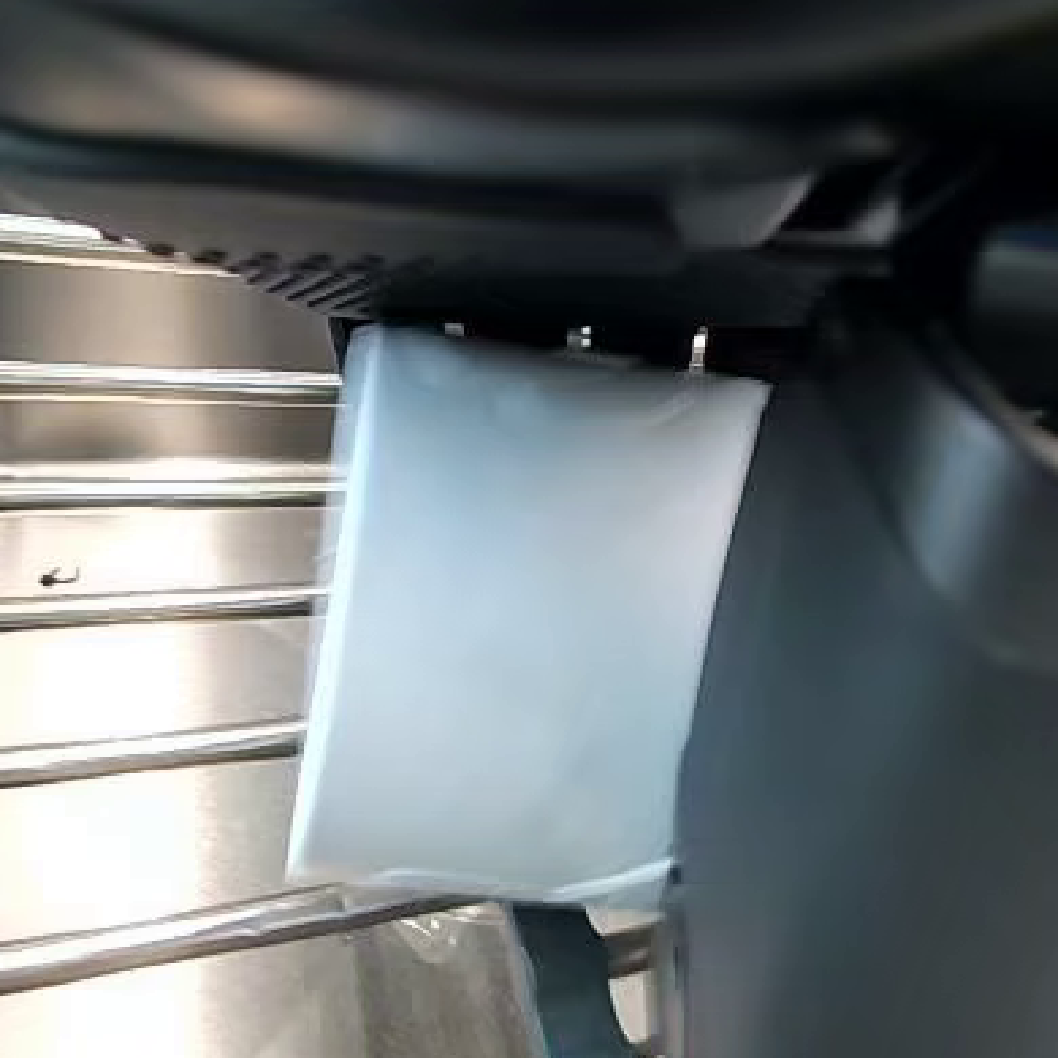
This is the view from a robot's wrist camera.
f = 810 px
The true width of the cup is 3.6 centimeters.
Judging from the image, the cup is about 5.3 centimeters long.
